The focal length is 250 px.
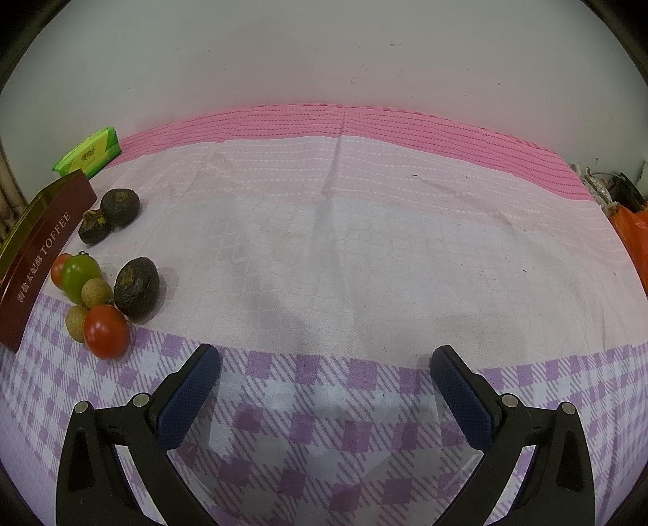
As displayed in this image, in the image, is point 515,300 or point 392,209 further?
point 392,209

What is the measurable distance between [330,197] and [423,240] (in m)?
0.075

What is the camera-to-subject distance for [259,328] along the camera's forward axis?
120mm

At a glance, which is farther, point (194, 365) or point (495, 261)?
point (495, 261)

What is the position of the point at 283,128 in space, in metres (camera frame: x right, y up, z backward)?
(-0.055, 0.193, -0.285)

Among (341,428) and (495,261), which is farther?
(495,261)

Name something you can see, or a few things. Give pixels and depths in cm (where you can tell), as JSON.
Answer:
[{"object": "red tomato", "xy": [106, 332]}, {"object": "dark fruit", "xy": [137, 286], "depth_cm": 11.1}, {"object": "green tomato", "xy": [80, 274]}]

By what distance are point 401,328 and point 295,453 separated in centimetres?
7.8

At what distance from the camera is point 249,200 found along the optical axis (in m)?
0.184

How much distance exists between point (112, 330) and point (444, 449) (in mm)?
175

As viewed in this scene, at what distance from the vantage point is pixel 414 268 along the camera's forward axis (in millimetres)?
143

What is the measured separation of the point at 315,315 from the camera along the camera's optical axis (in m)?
0.123

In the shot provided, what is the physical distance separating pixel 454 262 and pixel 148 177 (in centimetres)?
32.2

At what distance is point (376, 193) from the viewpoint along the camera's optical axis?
0.187 meters

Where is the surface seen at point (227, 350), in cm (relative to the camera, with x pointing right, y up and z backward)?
(-4.8, -3.7, -11.3)

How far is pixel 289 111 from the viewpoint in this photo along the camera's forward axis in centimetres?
32.1

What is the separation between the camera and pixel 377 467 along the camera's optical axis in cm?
8.0

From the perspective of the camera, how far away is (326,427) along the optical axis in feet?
0.296
